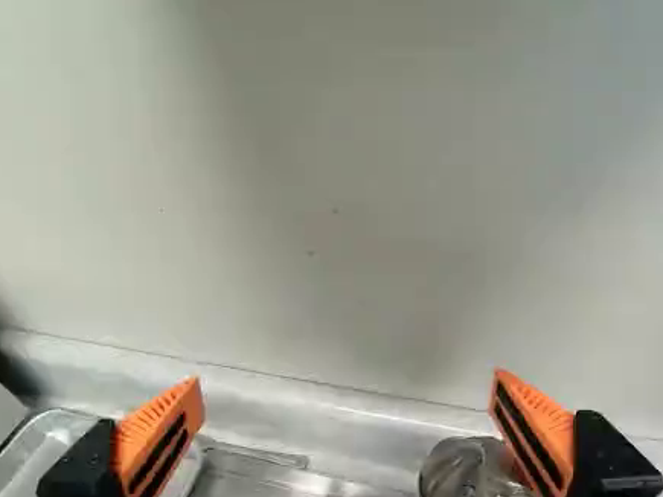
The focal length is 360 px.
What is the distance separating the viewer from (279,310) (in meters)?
0.317

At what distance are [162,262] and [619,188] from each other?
12.82 inches

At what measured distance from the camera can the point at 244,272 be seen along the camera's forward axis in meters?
0.299

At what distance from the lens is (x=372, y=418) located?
34.1 centimetres

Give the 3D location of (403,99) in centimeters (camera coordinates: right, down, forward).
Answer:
(3.7, -7.6, 20.1)

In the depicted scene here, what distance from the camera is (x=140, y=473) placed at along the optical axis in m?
0.121

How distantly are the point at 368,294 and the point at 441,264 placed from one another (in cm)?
6.2

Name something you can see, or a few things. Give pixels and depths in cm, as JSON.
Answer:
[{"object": "wall", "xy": [345, 148], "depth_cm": 22.3}]

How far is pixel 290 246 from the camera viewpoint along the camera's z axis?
0.273 metres

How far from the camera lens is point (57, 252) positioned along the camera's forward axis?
0.342m

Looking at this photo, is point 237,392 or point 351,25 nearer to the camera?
point 351,25

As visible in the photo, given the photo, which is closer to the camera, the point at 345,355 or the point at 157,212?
the point at 157,212

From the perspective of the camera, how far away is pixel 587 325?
0.250 m

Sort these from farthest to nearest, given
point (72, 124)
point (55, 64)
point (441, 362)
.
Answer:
point (441, 362) → point (72, 124) → point (55, 64)

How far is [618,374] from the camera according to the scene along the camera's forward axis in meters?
0.267

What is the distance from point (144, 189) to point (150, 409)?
0.598ft

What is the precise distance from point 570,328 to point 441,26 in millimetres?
215

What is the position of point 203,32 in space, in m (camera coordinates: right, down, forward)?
(-0.066, -0.110, 0.207)
